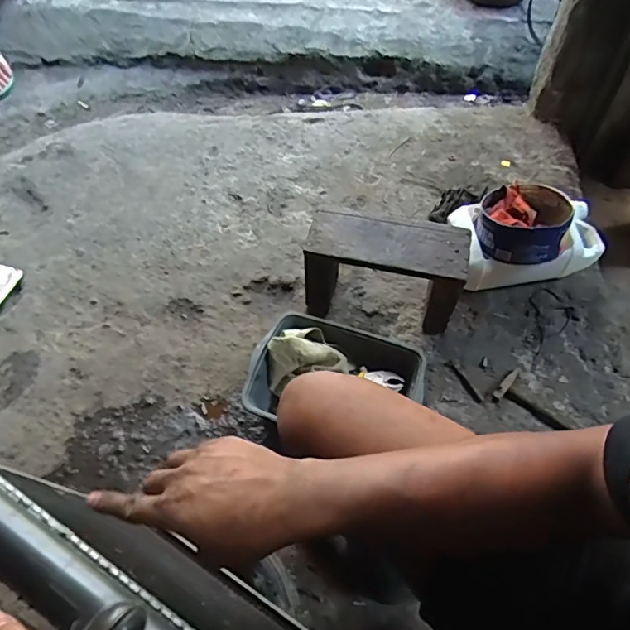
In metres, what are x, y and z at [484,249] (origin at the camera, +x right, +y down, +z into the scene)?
(0.344, -0.128, 1.023)

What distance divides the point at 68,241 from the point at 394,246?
0.828m

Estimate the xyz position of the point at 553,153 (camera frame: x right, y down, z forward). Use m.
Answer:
(0.611, -0.407, 1.312)

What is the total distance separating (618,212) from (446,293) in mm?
797

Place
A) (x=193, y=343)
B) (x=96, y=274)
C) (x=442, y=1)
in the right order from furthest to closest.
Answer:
1. (x=442, y=1)
2. (x=96, y=274)
3. (x=193, y=343)

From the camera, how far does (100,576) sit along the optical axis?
0.332m

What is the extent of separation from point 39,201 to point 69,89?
0.542 metres

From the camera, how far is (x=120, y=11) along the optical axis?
1708mm

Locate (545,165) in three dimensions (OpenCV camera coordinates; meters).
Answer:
(0.579, -0.370, 1.285)

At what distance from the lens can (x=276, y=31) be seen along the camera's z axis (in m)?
1.672

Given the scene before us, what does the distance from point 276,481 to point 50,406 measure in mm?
857

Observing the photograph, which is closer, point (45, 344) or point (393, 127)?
point (45, 344)

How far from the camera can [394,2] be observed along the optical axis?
1693mm

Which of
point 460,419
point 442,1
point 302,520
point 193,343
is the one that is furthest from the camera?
point 442,1

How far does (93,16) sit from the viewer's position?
1.726 metres

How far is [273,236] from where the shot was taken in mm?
1239

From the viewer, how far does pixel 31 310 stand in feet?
3.863

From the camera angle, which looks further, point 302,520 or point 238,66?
point 238,66

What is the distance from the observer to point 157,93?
1724 mm

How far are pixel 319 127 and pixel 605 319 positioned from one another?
0.894 m

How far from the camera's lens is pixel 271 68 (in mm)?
1679

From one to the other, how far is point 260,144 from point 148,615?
1.283 metres

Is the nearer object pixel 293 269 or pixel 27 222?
pixel 293 269
